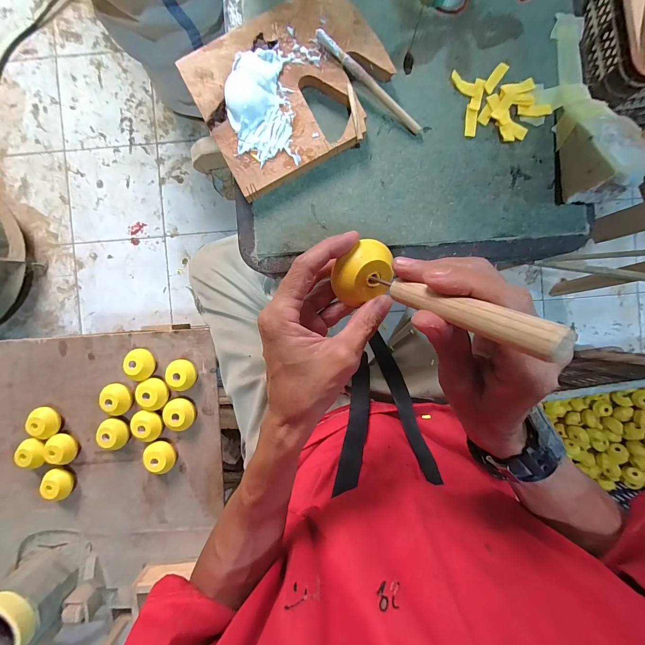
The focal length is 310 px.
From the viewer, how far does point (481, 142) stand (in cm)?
31.4

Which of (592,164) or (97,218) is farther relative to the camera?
(97,218)

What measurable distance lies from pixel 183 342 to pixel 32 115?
1.093 m

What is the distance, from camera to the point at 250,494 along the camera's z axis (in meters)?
0.227

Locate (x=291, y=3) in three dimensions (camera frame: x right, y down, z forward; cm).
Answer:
(-3.1, -31.2, 30.2)

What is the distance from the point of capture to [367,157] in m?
0.316

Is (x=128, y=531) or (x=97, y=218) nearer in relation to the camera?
(x=128, y=531)

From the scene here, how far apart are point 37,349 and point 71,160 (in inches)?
31.87

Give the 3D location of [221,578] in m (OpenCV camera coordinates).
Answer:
(-0.081, 0.204, 0.246)

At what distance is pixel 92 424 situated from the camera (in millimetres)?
524

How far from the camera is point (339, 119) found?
0.308 meters

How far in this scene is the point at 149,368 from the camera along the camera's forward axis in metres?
0.481

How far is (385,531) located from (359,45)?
17.26 inches

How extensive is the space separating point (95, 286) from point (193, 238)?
357 mm

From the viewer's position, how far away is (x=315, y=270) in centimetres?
20.2

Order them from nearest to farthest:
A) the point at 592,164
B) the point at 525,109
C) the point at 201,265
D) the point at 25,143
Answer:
the point at 592,164, the point at 525,109, the point at 201,265, the point at 25,143

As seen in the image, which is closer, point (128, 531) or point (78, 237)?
point (128, 531)

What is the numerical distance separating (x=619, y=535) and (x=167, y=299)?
3.601 ft

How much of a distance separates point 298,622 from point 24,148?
1438 millimetres

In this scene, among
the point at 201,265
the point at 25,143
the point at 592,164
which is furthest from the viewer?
the point at 25,143

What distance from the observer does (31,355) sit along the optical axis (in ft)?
1.688

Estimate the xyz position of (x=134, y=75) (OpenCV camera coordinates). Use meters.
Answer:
(-0.594, -0.783, 0.976)

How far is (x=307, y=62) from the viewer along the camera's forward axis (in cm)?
30.3
